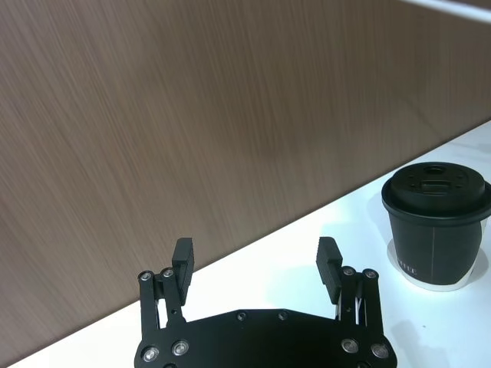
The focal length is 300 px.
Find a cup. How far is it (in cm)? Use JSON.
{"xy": [437, 202], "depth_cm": 24.5}
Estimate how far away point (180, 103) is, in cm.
34.3
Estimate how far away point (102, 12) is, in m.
0.286
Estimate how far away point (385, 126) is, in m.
0.490
